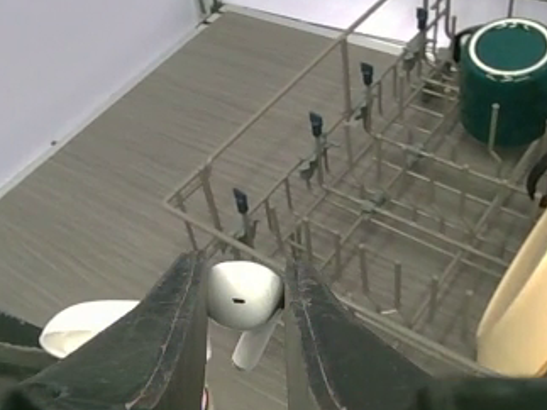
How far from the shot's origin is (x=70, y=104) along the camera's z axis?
839mm

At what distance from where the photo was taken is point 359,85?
761 millimetres

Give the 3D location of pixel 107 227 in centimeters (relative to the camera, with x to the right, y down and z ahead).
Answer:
(-16.6, 2.3, 66.1)

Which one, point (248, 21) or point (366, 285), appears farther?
point (248, 21)

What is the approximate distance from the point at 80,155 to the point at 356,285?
0.359m

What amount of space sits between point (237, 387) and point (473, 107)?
0.324 meters

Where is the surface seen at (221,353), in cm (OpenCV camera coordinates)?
(-4.3, 12.2, 54.7)

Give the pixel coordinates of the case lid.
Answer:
(90,322)

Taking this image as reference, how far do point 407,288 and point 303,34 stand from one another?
1.348ft

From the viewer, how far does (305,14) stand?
2.961 ft

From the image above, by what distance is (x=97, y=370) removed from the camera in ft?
0.274

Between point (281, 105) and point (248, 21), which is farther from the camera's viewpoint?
point (248, 21)

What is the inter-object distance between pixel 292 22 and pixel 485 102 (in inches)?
14.76

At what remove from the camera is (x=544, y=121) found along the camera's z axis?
0.601m

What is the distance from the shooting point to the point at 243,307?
147mm

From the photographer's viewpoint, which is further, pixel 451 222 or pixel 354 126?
pixel 354 126

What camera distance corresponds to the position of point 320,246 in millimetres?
602

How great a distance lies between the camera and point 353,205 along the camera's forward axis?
0.629 m
